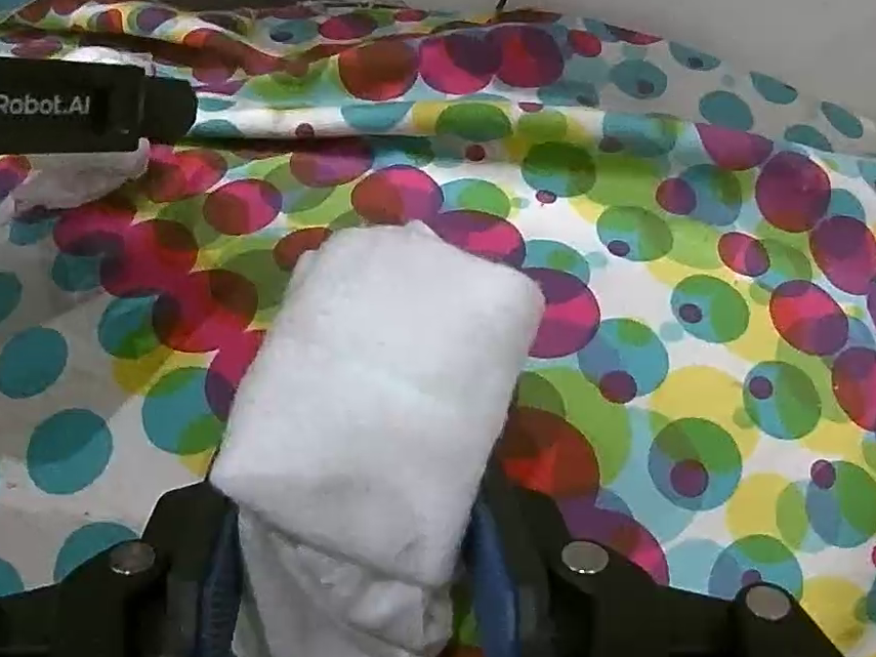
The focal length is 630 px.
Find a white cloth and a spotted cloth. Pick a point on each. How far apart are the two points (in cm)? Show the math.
White cloth: at (369, 407), depth ~ 9.6 cm
Spotted cloth: at (745, 388), depth ~ 14.0 cm
Difference across the image ~ 10.0 cm
Depth difference = 14.0 - 9.6 = 4.4 cm
Straight-line distance = sqrt(difference across the image**2 + depth difference**2) = sqrt(10.0**2 + 4.4**2) = 10.9 cm
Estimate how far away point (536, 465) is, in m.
0.135
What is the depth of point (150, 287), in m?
0.180
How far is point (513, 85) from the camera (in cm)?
23.5
